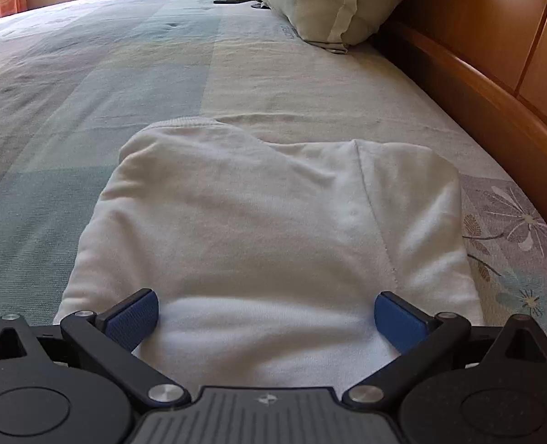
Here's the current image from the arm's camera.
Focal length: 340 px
Measured from the camera, the spot at pixel (x=239, y=248) is 15.8 centimeters away.
Measured from the camera, the spot at pixel (x=201, y=178) is 19.0 centimeters away.
Measured from the camera, the spot at pixel (x=73, y=111) is 31.1 centimeters away.
Measured from the camera, the spot at pixel (x=238, y=58) is 44.4 centimeters away.
